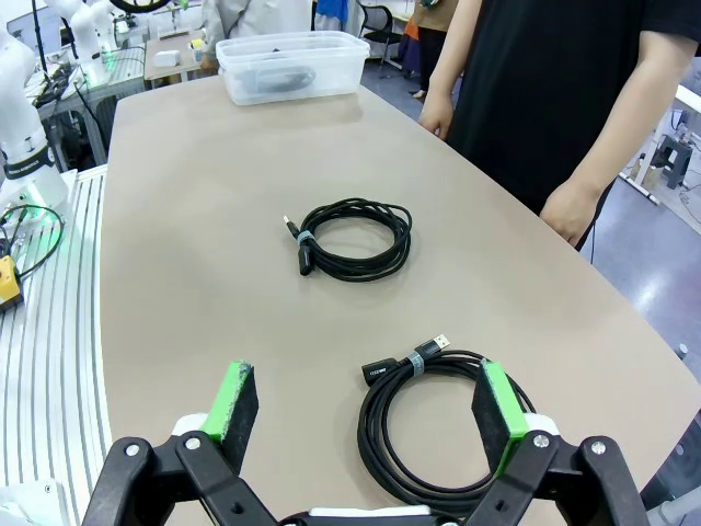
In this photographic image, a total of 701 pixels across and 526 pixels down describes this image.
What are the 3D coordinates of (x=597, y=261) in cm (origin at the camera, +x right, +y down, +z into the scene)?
(131.2, -6.4, 184.7)

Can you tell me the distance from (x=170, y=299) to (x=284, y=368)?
0.16 meters

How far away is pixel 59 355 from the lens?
19.31 inches

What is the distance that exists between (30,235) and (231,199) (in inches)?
22.60

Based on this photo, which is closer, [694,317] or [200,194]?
[200,194]

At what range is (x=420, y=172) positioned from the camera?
61.5 centimetres

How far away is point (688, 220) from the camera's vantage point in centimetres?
223.8

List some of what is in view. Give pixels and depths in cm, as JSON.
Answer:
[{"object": "bin", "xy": [290, 65], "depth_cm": 73.7}]

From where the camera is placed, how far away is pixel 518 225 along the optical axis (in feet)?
1.74

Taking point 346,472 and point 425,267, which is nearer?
point 346,472

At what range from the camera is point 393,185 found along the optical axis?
22.86 inches

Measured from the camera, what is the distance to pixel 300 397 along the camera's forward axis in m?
0.33

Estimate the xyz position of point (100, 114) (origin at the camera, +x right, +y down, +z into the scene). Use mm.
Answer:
(-1308, -822, 1649)

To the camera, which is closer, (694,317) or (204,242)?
(204,242)

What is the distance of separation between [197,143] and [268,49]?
0.38 meters

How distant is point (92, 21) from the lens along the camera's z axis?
1.23 meters

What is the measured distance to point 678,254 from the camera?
1.94 m

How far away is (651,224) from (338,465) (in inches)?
110.41
